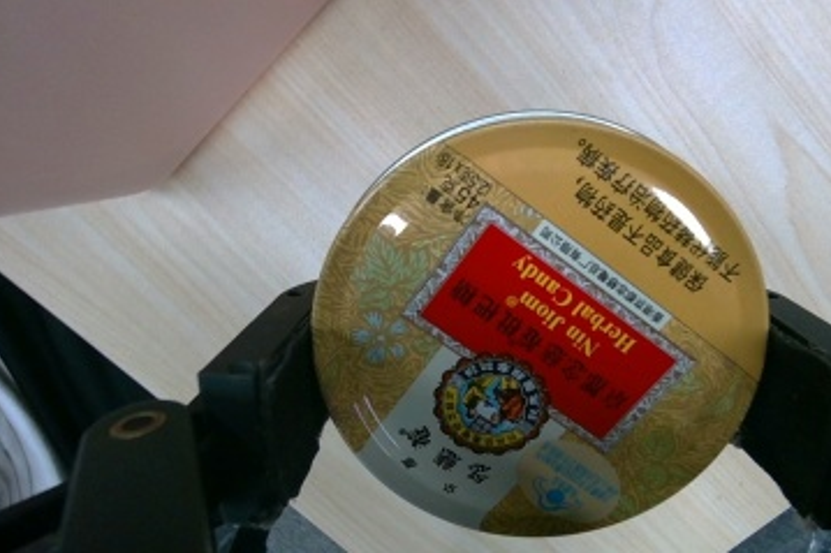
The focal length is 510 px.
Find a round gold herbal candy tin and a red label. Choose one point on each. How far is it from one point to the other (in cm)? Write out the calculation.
Round gold herbal candy tin: pixel (542, 311), depth ~ 6.6 cm
Red label: pixel (508, 306), depth ~ 6.6 cm
Difference in the image plane ~ 0.5 cm
Depth difference = 6.6 - 6.6 = 0.0 cm
Total distance = sqrt(difference in the image plane**2 + depth difference**2) = sqrt(0.5**2 + 0.0**2) = 0.5 cm
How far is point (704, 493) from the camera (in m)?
0.225
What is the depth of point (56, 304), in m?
0.202
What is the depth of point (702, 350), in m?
0.067
